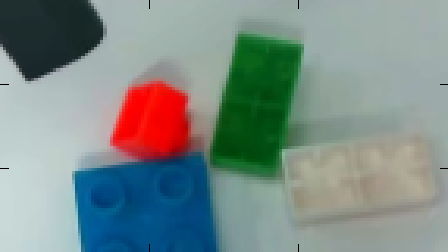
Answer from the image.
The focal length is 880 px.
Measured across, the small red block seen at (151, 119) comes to 1.8 centimetres.
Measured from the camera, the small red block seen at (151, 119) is 20.6 centimetres away.
